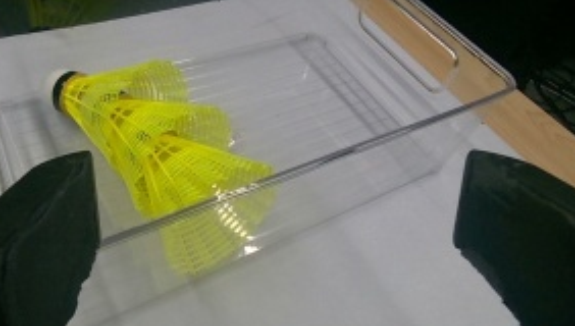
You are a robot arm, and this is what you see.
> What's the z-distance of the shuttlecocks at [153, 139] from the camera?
approximately 0.200 metres
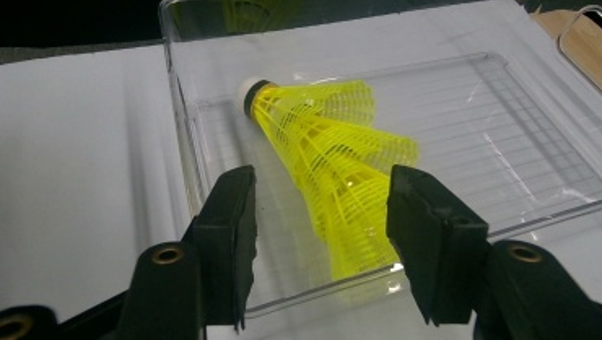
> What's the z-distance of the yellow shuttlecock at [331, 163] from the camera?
approximately 0.163 metres
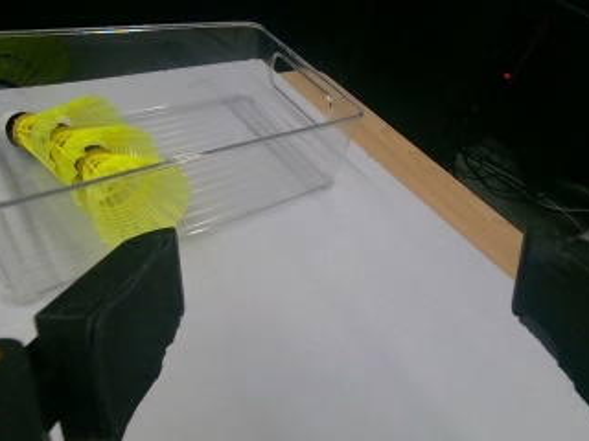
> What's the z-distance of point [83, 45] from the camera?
approximately 0.305 metres
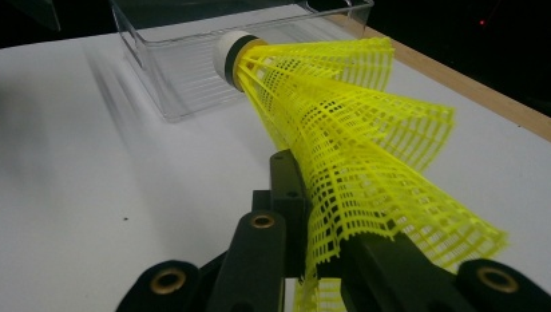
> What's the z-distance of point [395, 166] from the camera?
approximately 0.079 metres
